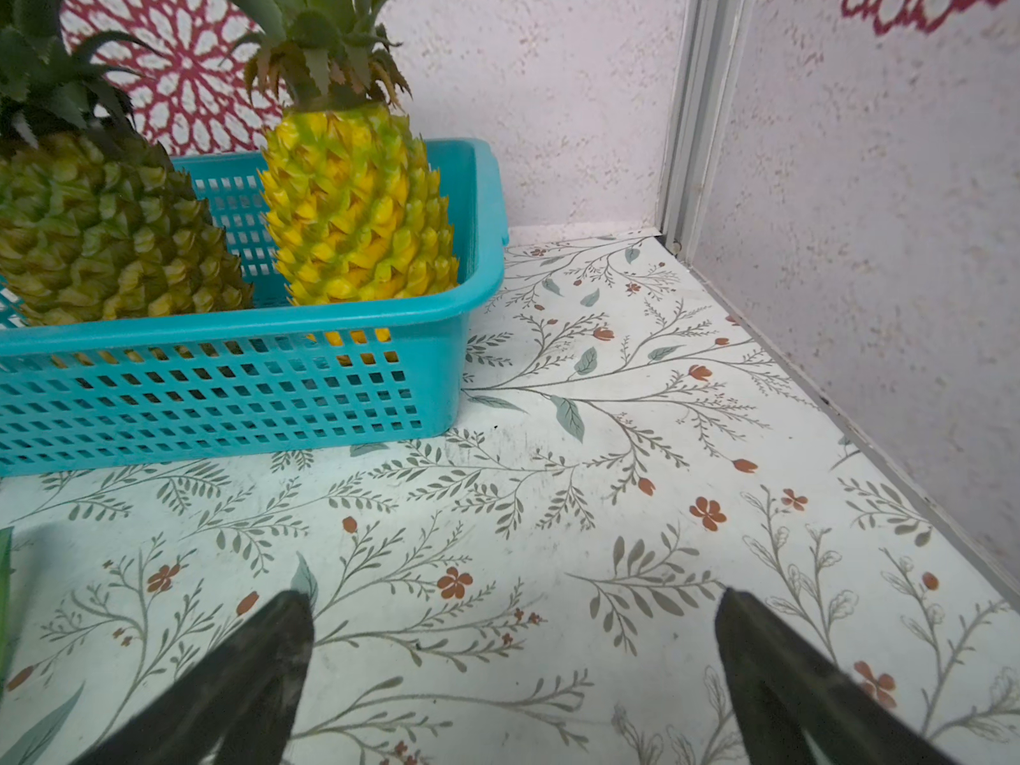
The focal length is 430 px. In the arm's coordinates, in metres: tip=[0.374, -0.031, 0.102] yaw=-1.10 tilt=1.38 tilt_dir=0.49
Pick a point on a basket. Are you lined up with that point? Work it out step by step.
Basket: pixel (173, 396)
Spot straight below the gripper: (533, 749)
Offset right in the image ~ -0.172 m
Offset up in the image ~ 0.113 m
Image right, in the arm's axes = (cos(yaw), sin(yaw)) = (cos(-1.10), sin(-1.10)) = (0.454, -0.891)
Image up, in the arm's axes = (-sin(yaw), cos(yaw)) = (0.891, 0.454)
Move = offset right * image right + offset up * image up = -0.172 * (0.454, -0.891) + 0.113 * (0.891, 0.454) = (0.023, 0.205) m
Goal = tip + move = (0.374, -0.031) + (0.023, 0.205) = (0.397, 0.174) m
Distance to move = sqrt(0.023**2 + 0.205**2) = 0.206 m
Lined up (within 0.02 m)? 0.206 >= 0.02, so no
